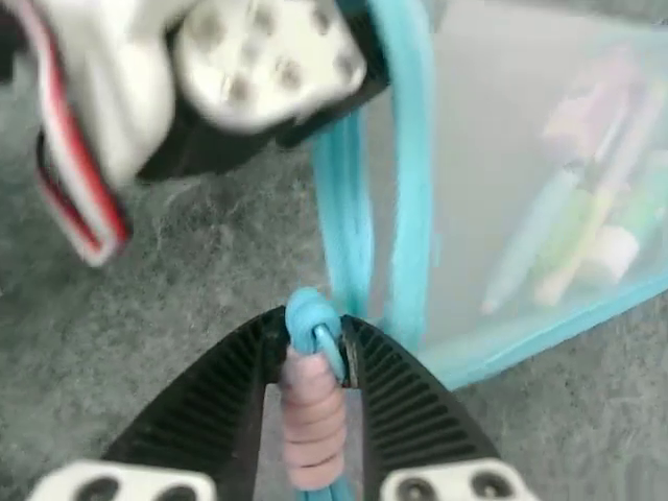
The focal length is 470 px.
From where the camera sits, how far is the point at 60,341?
7.77 inches

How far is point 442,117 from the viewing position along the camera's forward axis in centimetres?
22.6

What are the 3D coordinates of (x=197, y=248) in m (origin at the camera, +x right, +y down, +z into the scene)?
(-0.064, -0.001, 0.205)

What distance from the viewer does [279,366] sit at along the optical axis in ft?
0.392

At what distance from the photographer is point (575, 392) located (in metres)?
0.245

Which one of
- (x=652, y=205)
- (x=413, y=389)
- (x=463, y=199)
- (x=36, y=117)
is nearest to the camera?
(x=413, y=389)

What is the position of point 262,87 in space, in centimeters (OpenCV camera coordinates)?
(-1.3, -2.6, 7.5)

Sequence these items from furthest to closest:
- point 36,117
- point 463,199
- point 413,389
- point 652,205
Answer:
point 652,205
point 463,199
point 36,117
point 413,389

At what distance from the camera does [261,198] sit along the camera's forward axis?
209 millimetres

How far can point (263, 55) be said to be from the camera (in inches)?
2.98

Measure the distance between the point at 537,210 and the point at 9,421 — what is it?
261 mm

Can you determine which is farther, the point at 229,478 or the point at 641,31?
the point at 641,31

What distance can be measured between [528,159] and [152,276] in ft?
0.622

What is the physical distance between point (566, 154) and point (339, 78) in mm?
198

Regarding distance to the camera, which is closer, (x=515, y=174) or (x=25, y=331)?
(x=25, y=331)

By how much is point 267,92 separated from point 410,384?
0.219 feet

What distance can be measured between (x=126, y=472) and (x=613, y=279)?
256 millimetres

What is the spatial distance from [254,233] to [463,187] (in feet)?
0.345

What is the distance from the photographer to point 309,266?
214 mm

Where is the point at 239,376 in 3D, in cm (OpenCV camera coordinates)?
(-2.3, 2.8, 10.4)

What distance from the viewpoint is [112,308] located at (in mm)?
200

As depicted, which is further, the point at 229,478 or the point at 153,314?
the point at 153,314

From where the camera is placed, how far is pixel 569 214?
0.815ft
